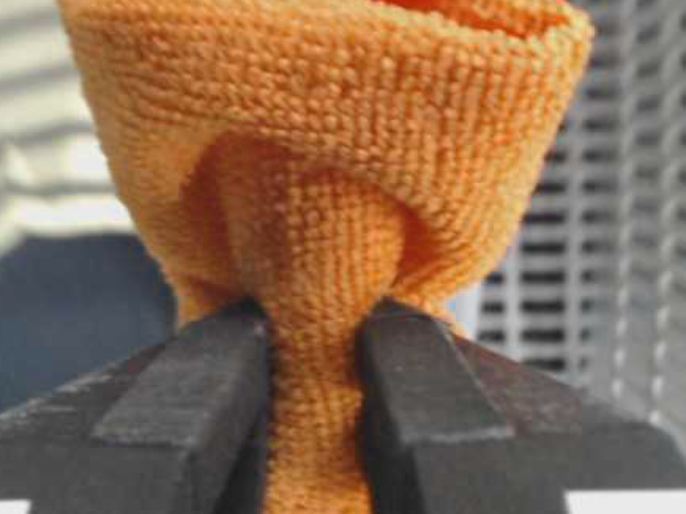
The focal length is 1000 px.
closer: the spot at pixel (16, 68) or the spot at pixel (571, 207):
the spot at pixel (16, 68)
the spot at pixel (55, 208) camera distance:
35 cm
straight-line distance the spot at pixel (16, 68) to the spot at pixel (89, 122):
4 cm
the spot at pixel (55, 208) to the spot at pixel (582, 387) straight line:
27 cm
